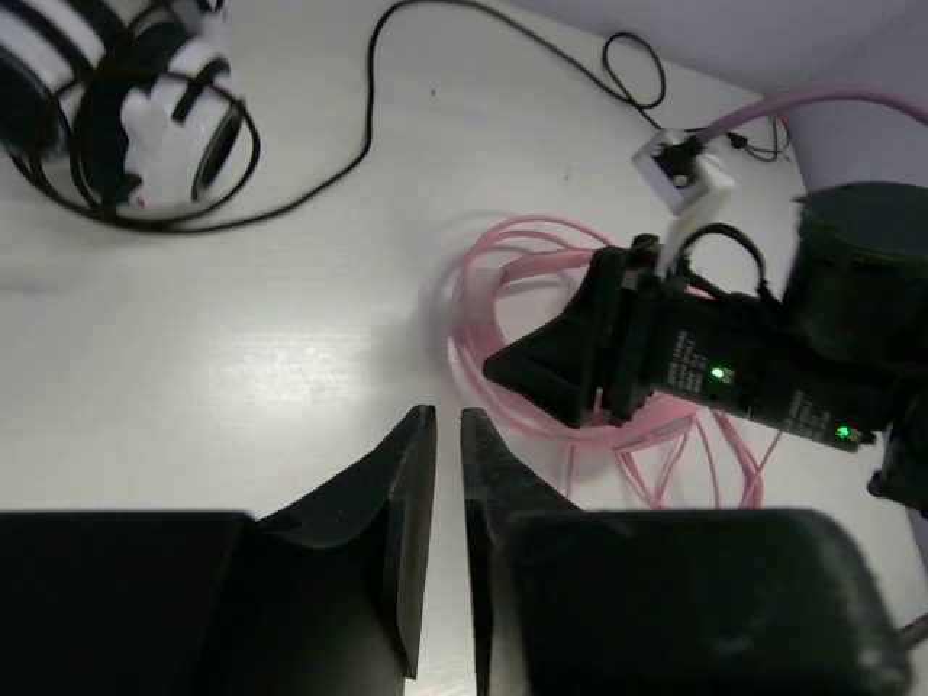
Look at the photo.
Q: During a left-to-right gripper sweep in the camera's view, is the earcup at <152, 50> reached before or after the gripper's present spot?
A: before
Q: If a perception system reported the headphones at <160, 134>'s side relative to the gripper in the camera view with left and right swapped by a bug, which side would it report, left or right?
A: right
